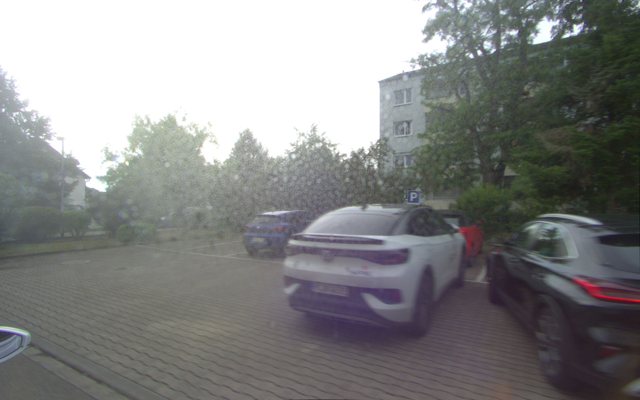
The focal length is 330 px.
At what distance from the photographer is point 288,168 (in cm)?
2823

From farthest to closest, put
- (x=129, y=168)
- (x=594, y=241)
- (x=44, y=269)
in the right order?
(x=129, y=168) → (x=44, y=269) → (x=594, y=241)

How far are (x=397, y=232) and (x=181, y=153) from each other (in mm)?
14015

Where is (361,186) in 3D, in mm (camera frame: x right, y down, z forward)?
(1825, -846, 14445)

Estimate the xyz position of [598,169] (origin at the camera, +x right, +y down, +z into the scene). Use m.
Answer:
(8.28, -1.06, 9.75)

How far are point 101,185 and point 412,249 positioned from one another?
15.8 meters

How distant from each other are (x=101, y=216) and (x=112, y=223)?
0.57 meters

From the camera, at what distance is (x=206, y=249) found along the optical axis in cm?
1227

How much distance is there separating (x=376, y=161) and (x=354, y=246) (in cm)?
1113

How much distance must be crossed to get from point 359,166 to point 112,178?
11.5 metres

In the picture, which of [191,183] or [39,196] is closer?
[191,183]

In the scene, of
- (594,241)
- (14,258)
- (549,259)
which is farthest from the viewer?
(14,258)

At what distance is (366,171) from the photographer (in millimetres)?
14380

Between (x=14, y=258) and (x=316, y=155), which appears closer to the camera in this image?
(x=14, y=258)

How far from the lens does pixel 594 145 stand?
9.26 meters

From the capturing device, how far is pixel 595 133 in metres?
11.3

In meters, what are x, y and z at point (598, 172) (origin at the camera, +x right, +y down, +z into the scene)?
(8.36, -0.98, 9.83)

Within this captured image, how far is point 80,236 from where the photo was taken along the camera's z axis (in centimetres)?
1502

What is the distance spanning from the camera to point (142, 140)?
14045mm

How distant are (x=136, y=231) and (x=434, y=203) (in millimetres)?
22201

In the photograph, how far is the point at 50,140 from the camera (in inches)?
949

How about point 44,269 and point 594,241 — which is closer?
point 594,241

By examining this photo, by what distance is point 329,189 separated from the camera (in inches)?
1021
